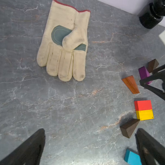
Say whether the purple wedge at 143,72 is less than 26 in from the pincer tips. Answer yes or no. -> yes
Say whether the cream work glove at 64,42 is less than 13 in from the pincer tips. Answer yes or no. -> yes
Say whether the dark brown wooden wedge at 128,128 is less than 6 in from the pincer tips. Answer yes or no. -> no
